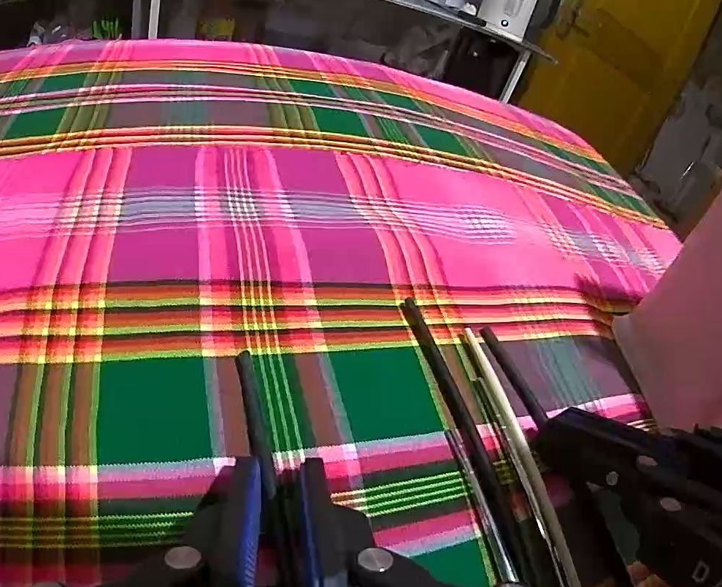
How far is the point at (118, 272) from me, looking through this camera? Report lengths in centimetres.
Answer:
15.0 cm.
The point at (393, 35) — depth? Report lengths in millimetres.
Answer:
1331 mm.
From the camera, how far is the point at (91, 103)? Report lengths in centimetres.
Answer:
23.4 cm.
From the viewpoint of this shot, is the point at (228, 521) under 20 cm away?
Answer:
Yes.
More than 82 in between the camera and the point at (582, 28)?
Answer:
No.
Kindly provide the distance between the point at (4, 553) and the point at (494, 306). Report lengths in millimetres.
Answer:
214 mm.
